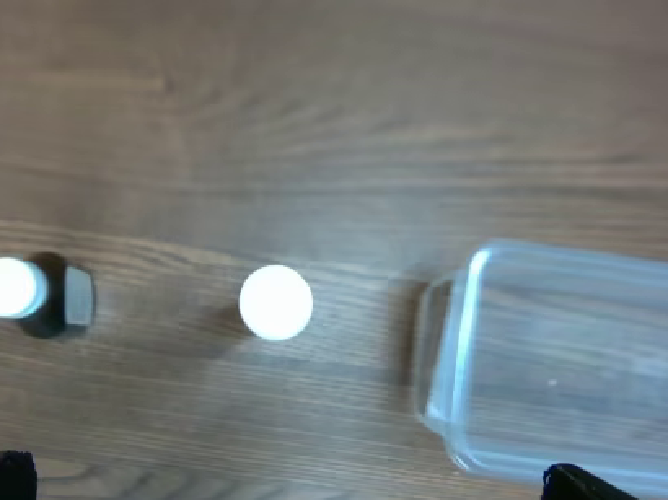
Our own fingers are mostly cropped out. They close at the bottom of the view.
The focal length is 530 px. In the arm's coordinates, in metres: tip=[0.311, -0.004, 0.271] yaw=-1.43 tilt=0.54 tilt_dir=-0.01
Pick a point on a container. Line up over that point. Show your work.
Container: at (606, 360)
Spot straight below the gripper: (247, 370)
Gap right in the picture ≈ 0.275 m
Gap up in the picture ≈ 0.009 m
Picture right, in the arm's axes = (cos(yaw), sin(yaw)) = (cos(-1.43), sin(-1.43)) = (0.140, -0.990)
Picture up, in the arm's axes = (-sin(yaw), cos(yaw)) = (0.990, 0.140)
Move = gap right · picture right + gap up · picture up = 0.275 · (0.140, -0.990) + 0.009 · (0.990, 0.140) = (0.047, -0.271) m
Goal = tip + move = (0.311, -0.004) + (0.047, -0.271) = (0.358, -0.275) m
Distance to move = √(0.047² + (-0.271)²) = 0.275 m
Lined up already (within 0.02 m)? 0.275 ≥ 0.02, so no
